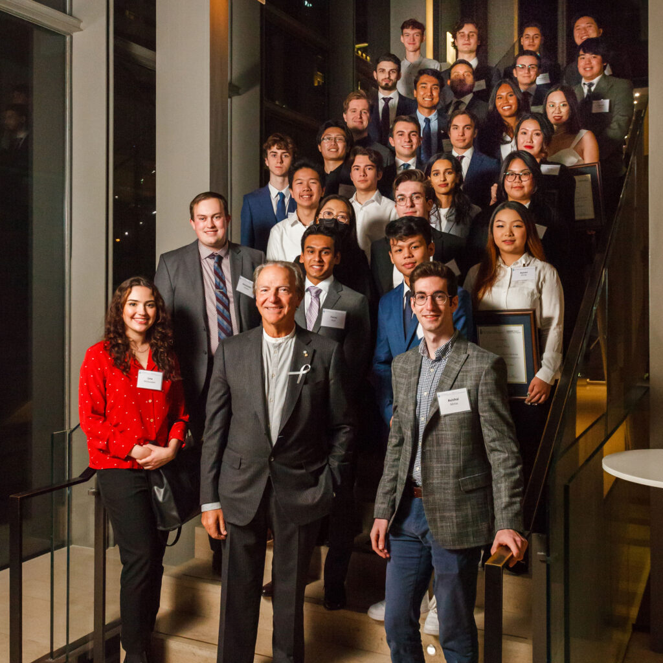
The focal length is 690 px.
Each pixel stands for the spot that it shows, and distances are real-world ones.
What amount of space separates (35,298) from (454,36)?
3.91 metres

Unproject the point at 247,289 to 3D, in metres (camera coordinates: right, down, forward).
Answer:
(-0.41, -0.20, 3.40)

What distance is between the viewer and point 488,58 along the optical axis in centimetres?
739

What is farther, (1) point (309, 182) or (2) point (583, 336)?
(1) point (309, 182)

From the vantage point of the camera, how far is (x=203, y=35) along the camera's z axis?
4246 millimetres

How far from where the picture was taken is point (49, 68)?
461cm

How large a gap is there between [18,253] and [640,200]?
3726 millimetres

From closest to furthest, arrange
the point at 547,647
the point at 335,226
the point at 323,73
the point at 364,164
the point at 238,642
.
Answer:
1. the point at 547,647
2. the point at 238,642
3. the point at 335,226
4. the point at 364,164
5. the point at 323,73

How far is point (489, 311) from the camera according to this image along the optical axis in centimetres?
336

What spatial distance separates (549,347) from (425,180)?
44.7 inches

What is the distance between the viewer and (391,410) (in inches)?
124

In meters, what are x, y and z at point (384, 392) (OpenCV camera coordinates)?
(0.24, 0.28, 3.18)

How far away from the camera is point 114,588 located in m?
3.28

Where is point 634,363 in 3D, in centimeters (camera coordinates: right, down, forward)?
(165, 17, 379)

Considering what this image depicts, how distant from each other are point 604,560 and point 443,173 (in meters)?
2.27

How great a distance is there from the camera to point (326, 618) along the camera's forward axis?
314cm

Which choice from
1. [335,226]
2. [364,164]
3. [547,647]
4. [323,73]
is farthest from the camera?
[323,73]

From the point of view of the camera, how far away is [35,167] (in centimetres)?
452

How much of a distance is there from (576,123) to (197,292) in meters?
2.91

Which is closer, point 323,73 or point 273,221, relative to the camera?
point 273,221

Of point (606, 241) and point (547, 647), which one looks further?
point (606, 241)

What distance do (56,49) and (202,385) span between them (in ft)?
9.09

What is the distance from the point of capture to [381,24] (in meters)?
7.61
